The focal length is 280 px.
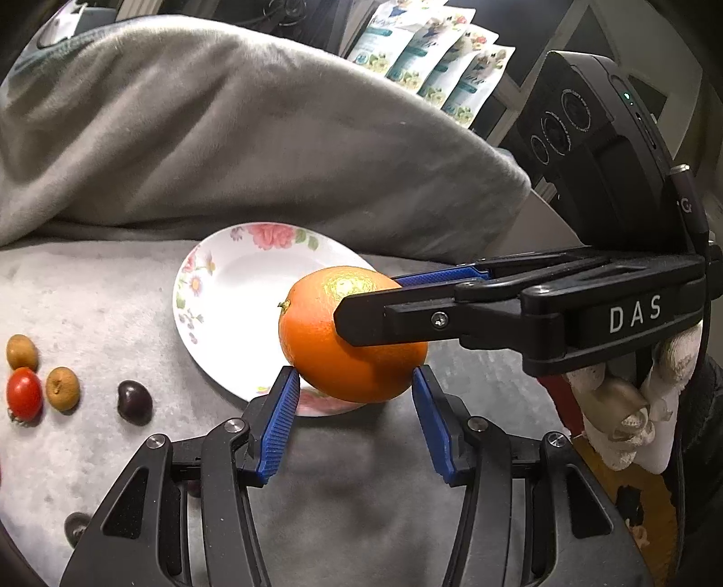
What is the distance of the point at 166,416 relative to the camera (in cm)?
12.7

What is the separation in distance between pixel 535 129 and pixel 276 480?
0.800 ft

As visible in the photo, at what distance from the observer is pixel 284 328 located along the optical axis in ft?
0.375

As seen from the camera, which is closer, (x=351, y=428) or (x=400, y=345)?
(x=400, y=345)

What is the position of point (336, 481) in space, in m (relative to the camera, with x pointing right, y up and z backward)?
(-0.012, -0.113, -0.146)

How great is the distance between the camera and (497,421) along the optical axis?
234 millimetres

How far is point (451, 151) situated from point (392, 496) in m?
0.327

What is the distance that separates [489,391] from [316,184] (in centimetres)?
27.6

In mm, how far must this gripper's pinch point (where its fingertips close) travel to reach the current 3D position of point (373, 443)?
81

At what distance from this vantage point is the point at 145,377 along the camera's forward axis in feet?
0.441

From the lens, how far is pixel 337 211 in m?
0.285

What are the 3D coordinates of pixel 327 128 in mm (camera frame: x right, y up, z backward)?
(-25, 147, -204)

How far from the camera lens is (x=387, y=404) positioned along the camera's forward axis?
205mm

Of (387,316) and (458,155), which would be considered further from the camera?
(458,155)

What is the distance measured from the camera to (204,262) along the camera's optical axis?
0.187m

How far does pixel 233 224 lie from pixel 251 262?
52mm

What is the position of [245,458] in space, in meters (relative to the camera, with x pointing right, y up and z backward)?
(-0.031, -0.045, -0.065)

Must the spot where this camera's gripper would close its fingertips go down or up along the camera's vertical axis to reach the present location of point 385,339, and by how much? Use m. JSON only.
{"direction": "up", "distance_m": 0.021}

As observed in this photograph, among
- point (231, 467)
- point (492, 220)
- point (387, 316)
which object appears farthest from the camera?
point (492, 220)

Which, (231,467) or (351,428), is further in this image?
(351,428)

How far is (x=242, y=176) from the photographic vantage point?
8.02 inches

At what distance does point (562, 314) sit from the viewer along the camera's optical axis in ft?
0.158

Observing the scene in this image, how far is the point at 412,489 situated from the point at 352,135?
0.288 m

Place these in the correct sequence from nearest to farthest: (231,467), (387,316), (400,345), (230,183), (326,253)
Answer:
(231,467) → (387,316) → (400,345) → (230,183) → (326,253)

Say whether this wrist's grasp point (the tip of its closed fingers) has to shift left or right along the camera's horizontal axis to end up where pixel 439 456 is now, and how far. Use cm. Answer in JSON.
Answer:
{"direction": "right", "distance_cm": 2.5}

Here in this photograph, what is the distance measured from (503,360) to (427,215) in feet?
0.685

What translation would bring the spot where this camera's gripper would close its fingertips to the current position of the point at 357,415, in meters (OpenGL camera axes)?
(0.001, -0.048, -0.057)
